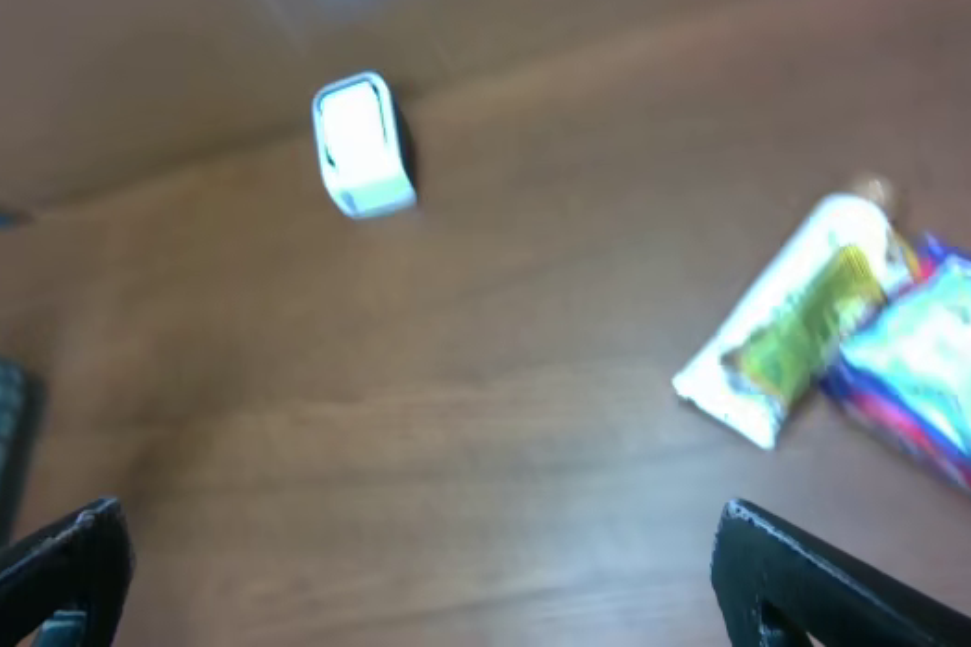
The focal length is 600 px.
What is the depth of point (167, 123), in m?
0.801
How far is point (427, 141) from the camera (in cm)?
69.5
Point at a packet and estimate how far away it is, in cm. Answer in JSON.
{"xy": [842, 266], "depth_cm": 38.2}
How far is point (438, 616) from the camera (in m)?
0.482
